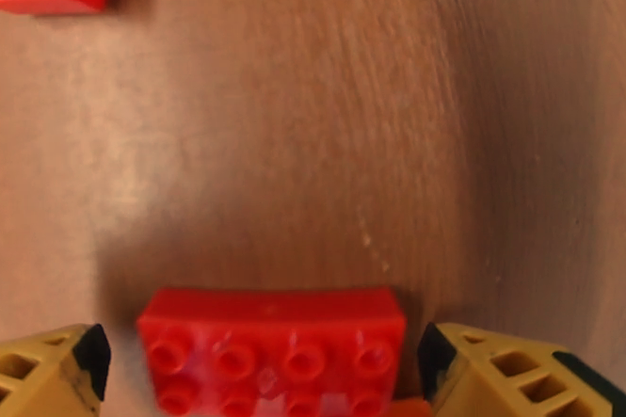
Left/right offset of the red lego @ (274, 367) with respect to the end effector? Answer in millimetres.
2 mm to the left or so.
